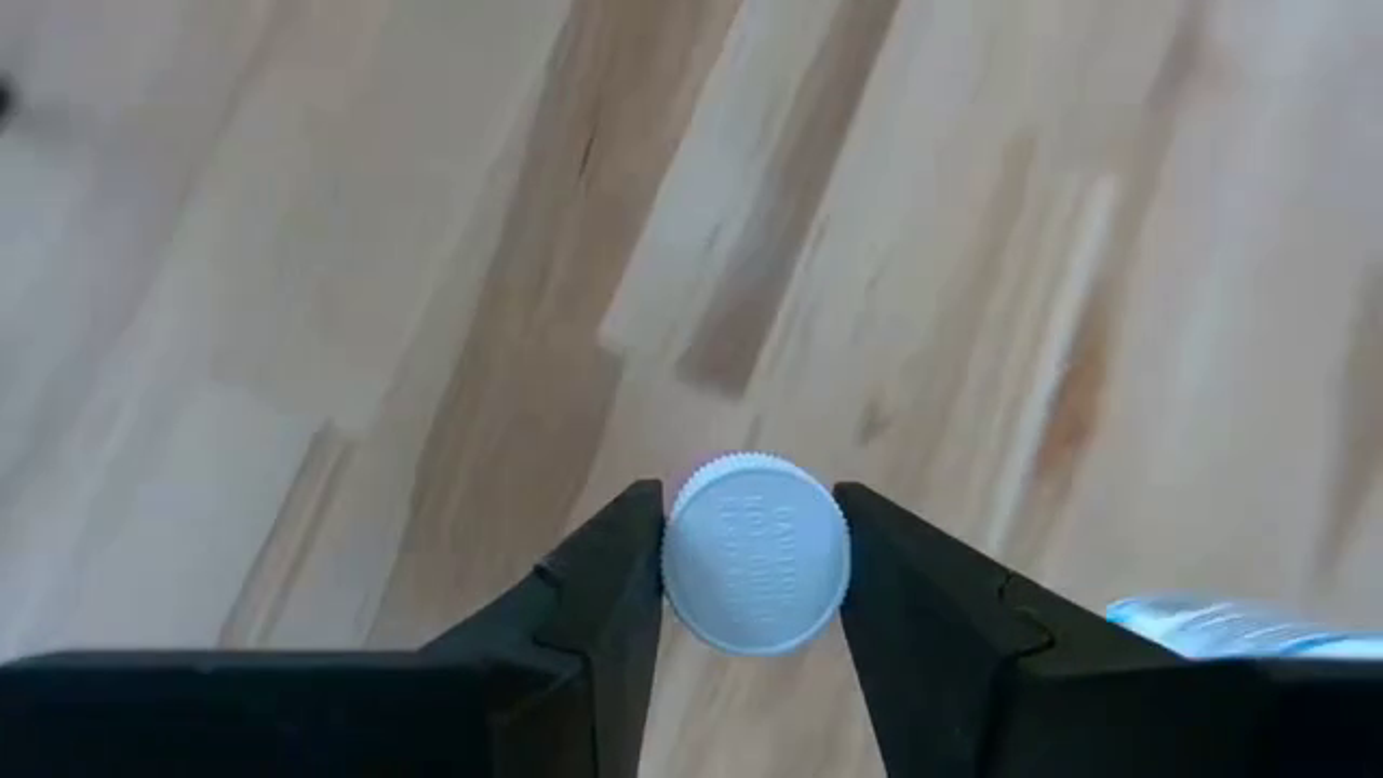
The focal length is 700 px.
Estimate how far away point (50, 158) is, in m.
0.18
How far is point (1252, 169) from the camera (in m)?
0.23
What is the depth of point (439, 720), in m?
0.03
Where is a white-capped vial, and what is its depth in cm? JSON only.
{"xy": [750, 552], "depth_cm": 9.3}
